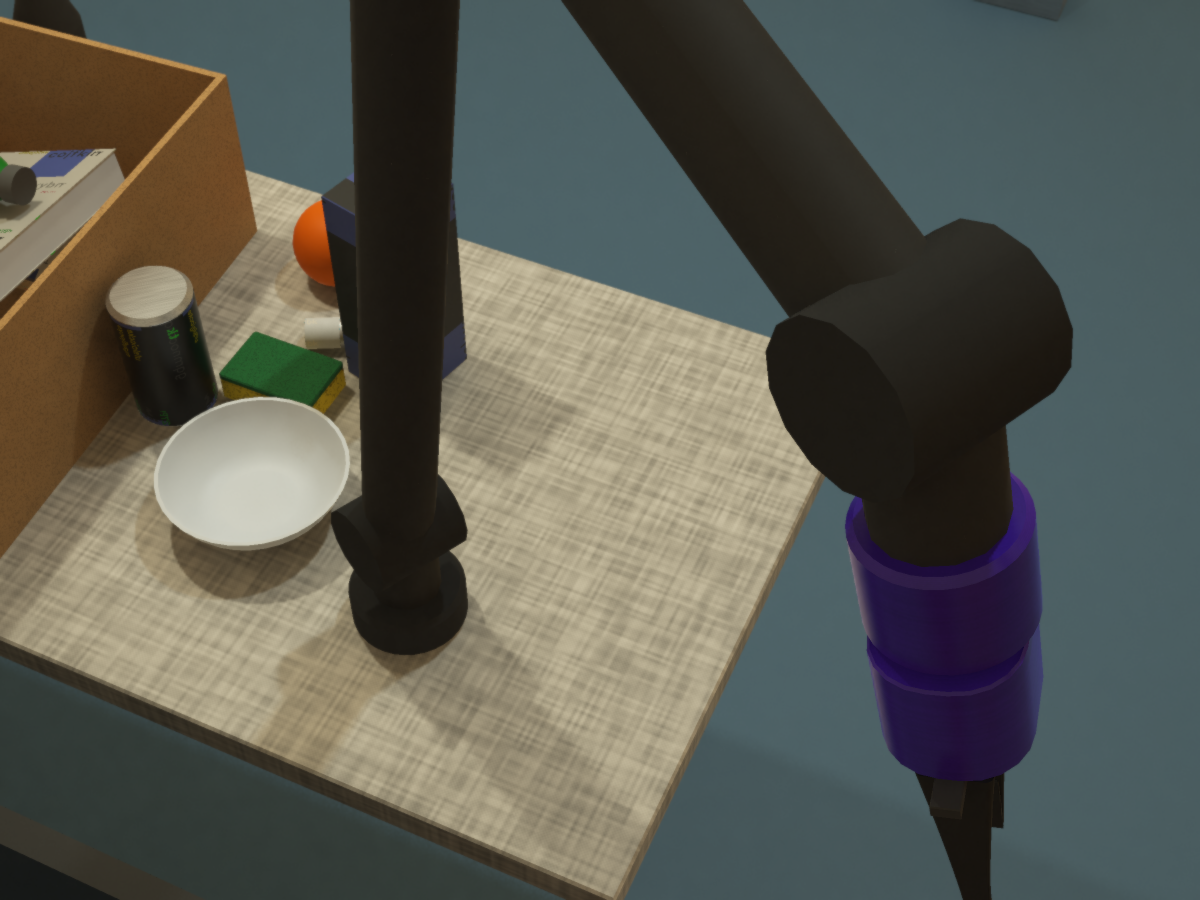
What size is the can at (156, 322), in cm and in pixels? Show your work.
Physical span ~ 12.9 cm
Endpoints: (140, 268), (187, 421)
Span in pixels = sqrt((187 - 140)**2 + (421 - 268)**2) = 160 px
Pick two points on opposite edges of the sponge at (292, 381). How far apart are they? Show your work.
Physical span ~ 9.1 cm
Endpoints: (230, 360), (335, 397)
Span in pixels = sqrt((335 - 230)**2 + (397 - 360)**2) = 111 px
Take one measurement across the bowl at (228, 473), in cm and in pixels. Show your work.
Physical span ~ 14.5 cm
Endpoints: (154, 473), (347, 473)
Span in pixels = 347 - 154 = 193 px
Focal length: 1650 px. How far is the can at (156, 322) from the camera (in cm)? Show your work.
Distance from the camera = focal length * physical span / span in pixels = 1650 * 12.9 / 160 = 133.0 cm
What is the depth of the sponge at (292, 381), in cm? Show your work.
Distance from the camera = focal length * physical span / span in pixels = 1650 * 9.1 / 111 = 135.3 cm
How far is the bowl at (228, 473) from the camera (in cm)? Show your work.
Distance from the camera = focal length * physical span / span in pixels = 1650 * 14.5 / 193 = 124.0 cm
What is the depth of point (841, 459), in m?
0.515
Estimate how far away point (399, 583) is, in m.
1.149
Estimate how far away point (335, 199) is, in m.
1.225
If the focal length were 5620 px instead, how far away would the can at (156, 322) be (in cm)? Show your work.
Distance from the camera = focal length * physical span / span in pixels = 5620 * 12.9 / 160 = 453.1 cm
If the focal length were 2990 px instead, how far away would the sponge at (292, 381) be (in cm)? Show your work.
Distance from the camera = focal length * physical span / span in pixels = 2990 * 9.1 / 111 = 245.1 cm
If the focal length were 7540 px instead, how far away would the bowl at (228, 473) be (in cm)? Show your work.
Distance from the camera = focal length * physical span / span in pixels = 7540 * 14.5 / 193 = 566.5 cm
